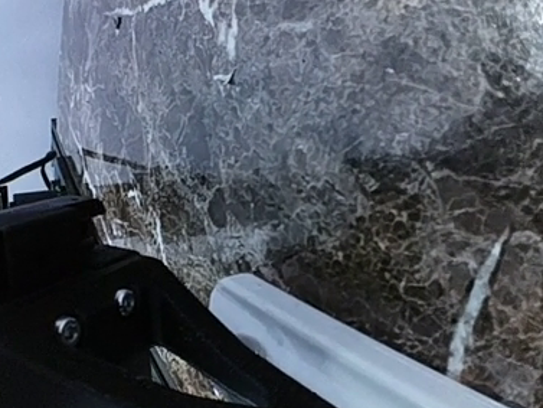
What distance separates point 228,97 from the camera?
Estimated at 0.180 meters.
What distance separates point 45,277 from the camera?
Estimated at 0.123 meters.
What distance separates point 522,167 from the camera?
Estimated at 0.083 meters.
